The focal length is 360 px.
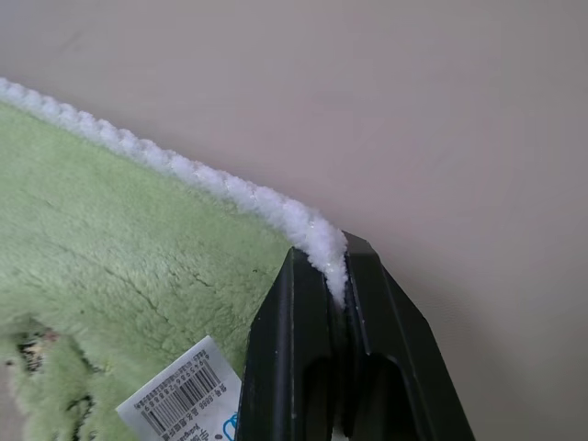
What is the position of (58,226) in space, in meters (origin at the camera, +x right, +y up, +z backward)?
(-0.068, -0.002, -0.106)

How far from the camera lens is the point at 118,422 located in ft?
0.274

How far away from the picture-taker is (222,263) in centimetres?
9.4

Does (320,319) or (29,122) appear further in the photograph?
(29,122)

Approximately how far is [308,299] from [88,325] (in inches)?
2.48

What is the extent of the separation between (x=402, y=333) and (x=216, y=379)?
44mm

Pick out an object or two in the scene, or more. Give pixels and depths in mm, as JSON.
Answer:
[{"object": "white barcode label", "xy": [184, 394], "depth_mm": 79}]

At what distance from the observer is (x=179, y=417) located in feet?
0.257

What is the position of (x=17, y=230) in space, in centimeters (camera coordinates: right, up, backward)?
(-8.1, -0.3, -10.7)

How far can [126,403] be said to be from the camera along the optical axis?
0.077 metres

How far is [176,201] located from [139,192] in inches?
0.50

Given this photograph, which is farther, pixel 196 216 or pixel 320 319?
pixel 196 216

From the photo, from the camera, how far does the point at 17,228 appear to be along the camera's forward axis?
0.108 meters

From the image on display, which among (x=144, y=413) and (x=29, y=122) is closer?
(x=144, y=413)

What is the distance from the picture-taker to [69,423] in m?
0.087

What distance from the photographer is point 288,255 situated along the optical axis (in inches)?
3.03

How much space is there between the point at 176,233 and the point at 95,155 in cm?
4.3

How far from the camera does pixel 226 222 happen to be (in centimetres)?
9.8
